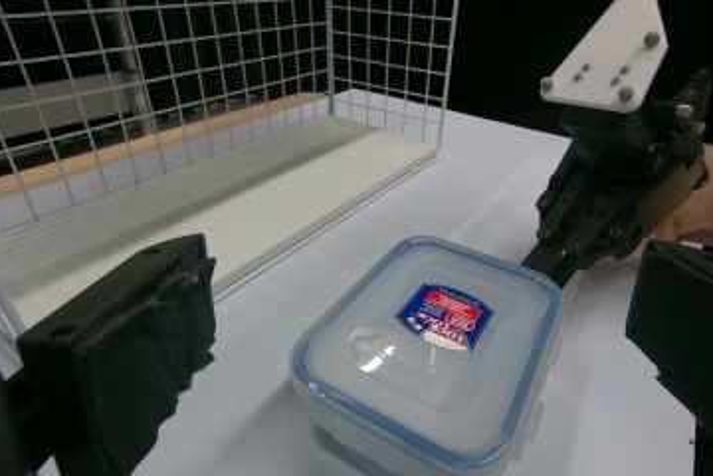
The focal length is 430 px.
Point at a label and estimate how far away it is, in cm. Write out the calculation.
Pixel: (446, 316)
Opposite edges: (410, 298), (481, 334)
Size in the image = √((481 − 410)² + (334 − 298)²) = 80 px
True size ≈ 3.6 cm
Distance from the camera = focal length × true size / size in the image = 430 × 3.6 / 80 = 19.4 cm
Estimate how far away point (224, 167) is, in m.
0.40
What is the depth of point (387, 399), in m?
0.16
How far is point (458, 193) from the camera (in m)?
0.41
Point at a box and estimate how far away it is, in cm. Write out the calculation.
Pixel: (422, 359)
Opposite edges: (314, 325), (537, 399)
Size in the image = √((537 − 314)² + (399 − 325)²) = 235 px
True size ≈ 9.7 cm
Distance from the camera = focal length × true size / size in the image = 430 × 9.7 / 235 = 17.7 cm
